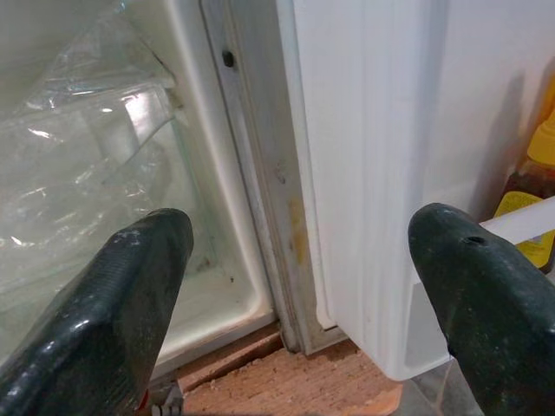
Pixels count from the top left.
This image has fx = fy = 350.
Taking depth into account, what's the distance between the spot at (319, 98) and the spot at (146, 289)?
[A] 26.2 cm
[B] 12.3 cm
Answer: [B]
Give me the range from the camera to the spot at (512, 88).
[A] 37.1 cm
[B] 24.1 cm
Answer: [B]
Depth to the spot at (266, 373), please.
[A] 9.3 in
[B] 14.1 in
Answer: [B]
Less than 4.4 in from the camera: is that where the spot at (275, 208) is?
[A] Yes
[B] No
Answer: [B]
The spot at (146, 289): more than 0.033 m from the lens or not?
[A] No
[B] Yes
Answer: [B]
